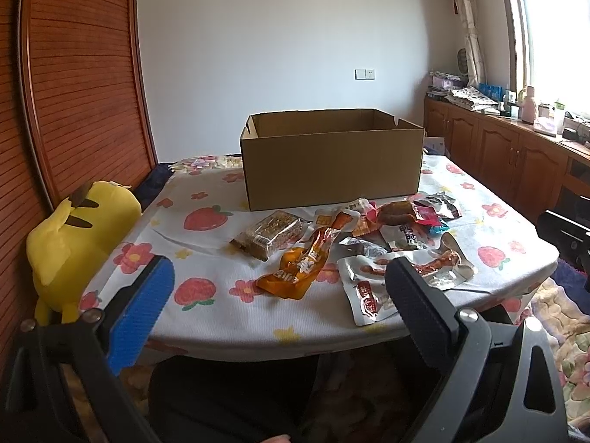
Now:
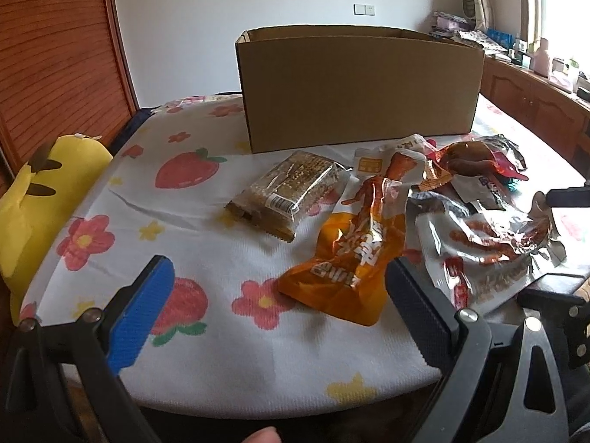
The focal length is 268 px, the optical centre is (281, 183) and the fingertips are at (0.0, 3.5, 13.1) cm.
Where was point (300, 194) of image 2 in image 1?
[273, 236]
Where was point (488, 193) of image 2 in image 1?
[403, 236]
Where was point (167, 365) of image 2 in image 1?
[190, 319]
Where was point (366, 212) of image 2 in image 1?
[310, 247]
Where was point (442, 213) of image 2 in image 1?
[361, 254]
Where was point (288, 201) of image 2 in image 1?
[266, 239]
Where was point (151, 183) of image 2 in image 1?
[180, 226]
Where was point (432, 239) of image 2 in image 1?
[347, 271]
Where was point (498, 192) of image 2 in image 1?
[414, 235]
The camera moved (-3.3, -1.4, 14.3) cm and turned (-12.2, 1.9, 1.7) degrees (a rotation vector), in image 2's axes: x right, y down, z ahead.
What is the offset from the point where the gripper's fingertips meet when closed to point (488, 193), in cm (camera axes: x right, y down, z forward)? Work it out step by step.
In image 1: (403, 236)
Lens distortion: too large to triangulate
Depth by eye ~ 18.1 cm
Right of the camera ~ 18.0 cm
Down from the camera ~ 0.8 cm
Offset = (right, down, depth) - fingertips = (18.0, 0.8, 18.1) - (0.0, 3.5, 13.1) = (18.0, -2.7, 5.0) cm
Between the fingers? no
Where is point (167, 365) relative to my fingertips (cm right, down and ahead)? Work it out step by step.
In image 1: (190, 319)
Lens distortion: too large to triangulate
Depth by eye ~ 11.3 cm
Right of the camera ~ -6.3 cm
Down from the camera ~ 10.1 cm
Offset = (right, down, depth) - fingertips = (-6.3, 10.1, 11.3) - (0.0, 3.5, 13.1) = (-6.3, 6.6, -1.8) cm
Between the fingers? no
